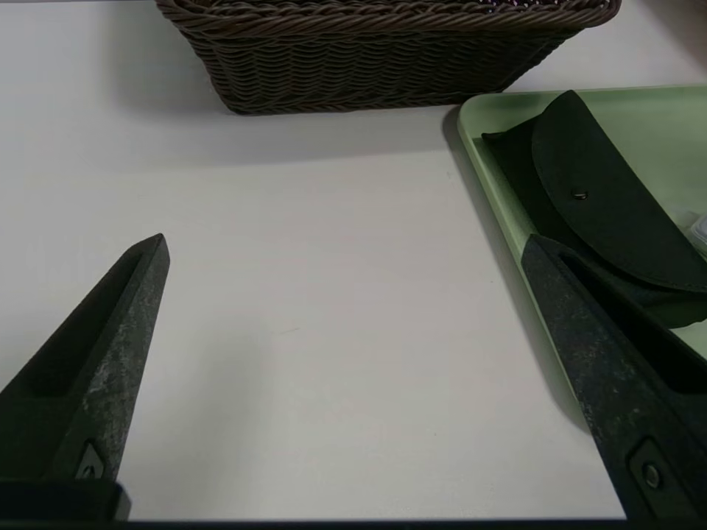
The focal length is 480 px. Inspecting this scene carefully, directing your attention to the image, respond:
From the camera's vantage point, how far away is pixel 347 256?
0.30m

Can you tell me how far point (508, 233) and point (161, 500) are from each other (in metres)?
0.25

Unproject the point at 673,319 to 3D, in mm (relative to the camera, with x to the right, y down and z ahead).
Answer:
(185, 32, 296)

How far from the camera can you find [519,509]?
24.2 cm

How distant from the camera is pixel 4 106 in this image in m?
0.32

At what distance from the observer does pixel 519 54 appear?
33.9 cm

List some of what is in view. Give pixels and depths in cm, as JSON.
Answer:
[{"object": "pouch", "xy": [602, 213], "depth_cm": 30.4}]

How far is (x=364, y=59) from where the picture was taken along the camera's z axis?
1.028 ft

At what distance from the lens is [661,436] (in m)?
0.08

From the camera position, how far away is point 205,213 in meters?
0.30

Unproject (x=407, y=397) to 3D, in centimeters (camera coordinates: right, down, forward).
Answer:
(2.8, 7.2, 26.1)

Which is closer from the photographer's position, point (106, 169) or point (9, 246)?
point (9, 246)

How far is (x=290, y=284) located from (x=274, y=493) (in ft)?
0.38

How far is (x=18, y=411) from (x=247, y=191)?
0.26m

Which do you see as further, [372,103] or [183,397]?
[372,103]

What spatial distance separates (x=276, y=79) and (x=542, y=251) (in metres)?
0.25

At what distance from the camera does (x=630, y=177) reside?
1.043ft

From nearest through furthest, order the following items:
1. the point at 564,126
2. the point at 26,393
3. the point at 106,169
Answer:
the point at 26,393 < the point at 106,169 < the point at 564,126
